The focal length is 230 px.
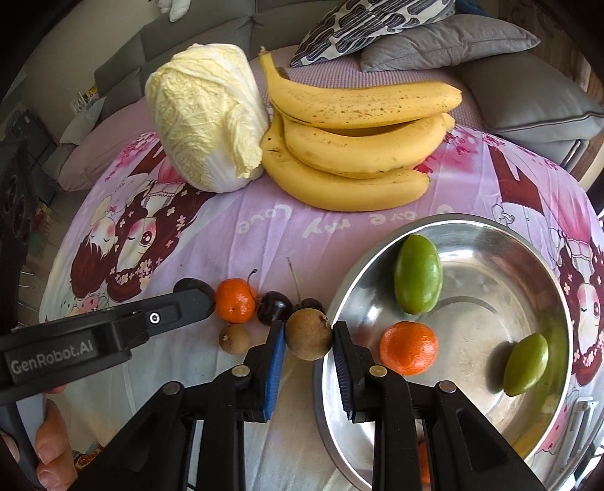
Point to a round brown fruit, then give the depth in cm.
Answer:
(308,332), 11.0 cm

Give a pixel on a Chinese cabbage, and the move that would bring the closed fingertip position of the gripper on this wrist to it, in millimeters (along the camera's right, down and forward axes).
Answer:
(204, 113), offset (-78, -151, 5)

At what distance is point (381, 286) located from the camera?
169 millimetres

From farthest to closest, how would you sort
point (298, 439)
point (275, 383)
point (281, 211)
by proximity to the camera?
point (281, 211)
point (298, 439)
point (275, 383)

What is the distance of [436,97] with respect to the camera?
136mm

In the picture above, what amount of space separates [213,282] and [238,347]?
0.071 metres

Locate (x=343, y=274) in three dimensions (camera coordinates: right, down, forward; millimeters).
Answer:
(31, 7, 190)

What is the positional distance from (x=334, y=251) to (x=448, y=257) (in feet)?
0.336

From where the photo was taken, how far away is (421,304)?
0.146 m

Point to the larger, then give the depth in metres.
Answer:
[417,279], 0.144 metres

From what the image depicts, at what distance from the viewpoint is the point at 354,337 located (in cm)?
16.2

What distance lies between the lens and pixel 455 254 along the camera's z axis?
172 mm

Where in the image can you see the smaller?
(526,363)

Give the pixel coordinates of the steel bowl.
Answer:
[490,226]

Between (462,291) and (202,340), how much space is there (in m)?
0.232

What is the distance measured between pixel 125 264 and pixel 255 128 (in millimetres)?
244

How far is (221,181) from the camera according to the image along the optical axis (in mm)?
214

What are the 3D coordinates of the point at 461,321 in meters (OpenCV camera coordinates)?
(0.128, 0.046, 0.156)

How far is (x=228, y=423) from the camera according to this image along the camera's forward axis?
0.051m

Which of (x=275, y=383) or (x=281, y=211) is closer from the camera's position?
(x=275, y=383)

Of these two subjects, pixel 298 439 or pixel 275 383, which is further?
pixel 298 439

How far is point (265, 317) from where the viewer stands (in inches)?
6.84
